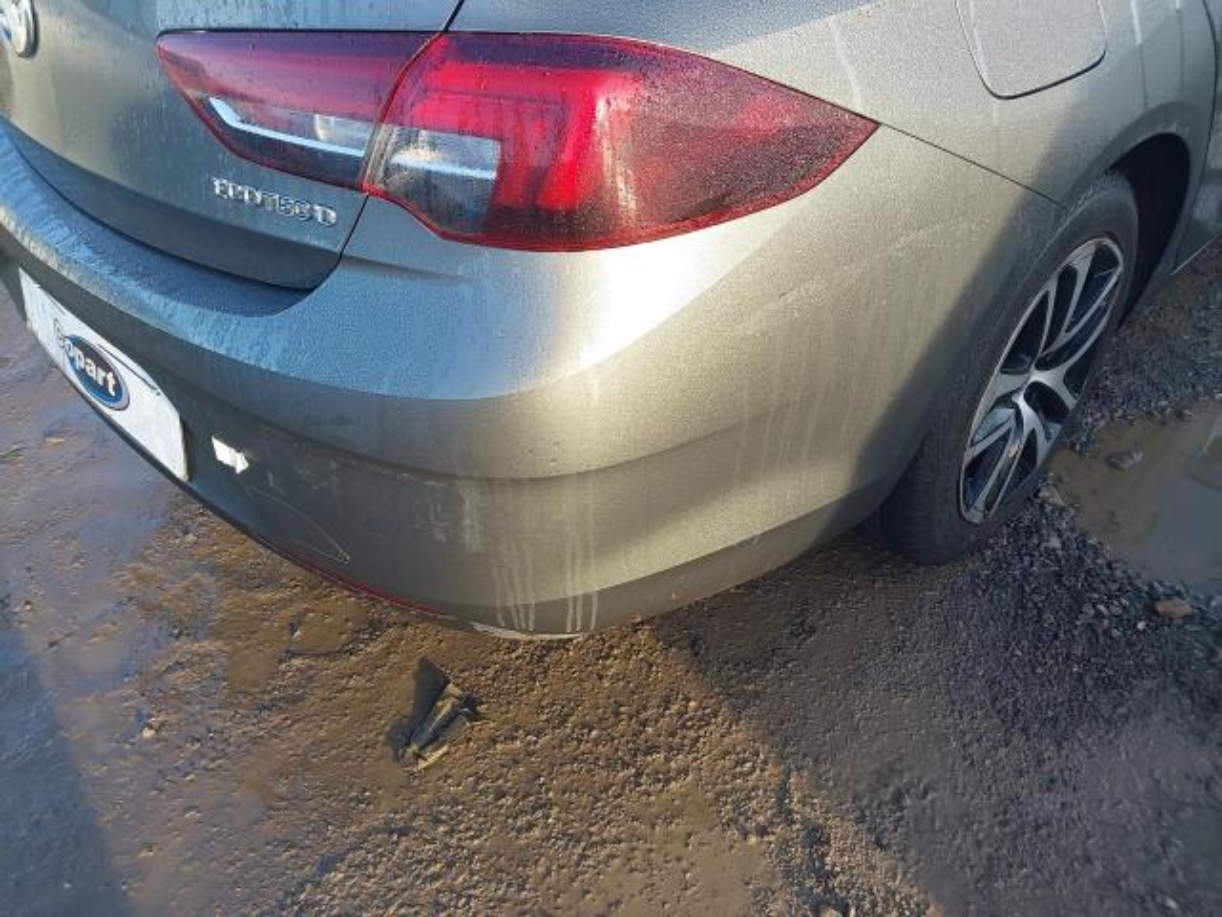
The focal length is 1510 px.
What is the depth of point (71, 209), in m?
1.832
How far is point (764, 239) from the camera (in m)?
1.542
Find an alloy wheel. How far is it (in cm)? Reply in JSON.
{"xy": [1039, 377], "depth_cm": 216.3}
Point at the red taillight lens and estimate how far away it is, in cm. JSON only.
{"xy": [520, 130], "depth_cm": 146.9}
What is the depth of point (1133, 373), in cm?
260.8
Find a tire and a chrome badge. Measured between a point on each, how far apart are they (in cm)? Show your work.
Tire: at (1003, 362), depth ≈ 198.9 cm
Chrome badge: at (273, 201), depth ≈ 158.2 cm
Offset in the image plane ≈ 88.1 cm
Depth offset = 198.9 − 158.2 = 40.7 cm
Straight-line distance = √(offset in the image plane² + depth offset²) = √(88.1² + 40.7²) = 97.0 cm
